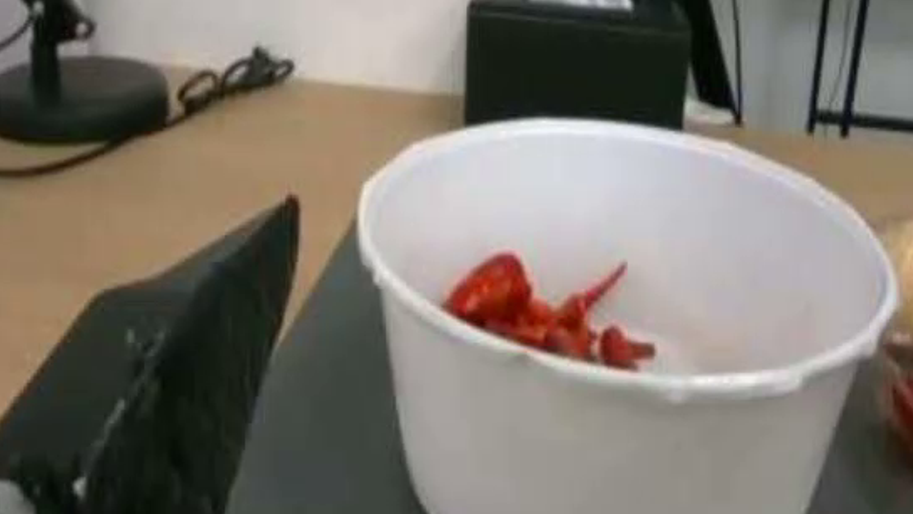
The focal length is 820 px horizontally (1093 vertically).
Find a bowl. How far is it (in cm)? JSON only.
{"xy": [645, 494], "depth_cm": 27.2}
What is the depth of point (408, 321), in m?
0.290
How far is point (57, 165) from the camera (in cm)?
60.0
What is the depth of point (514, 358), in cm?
25.8
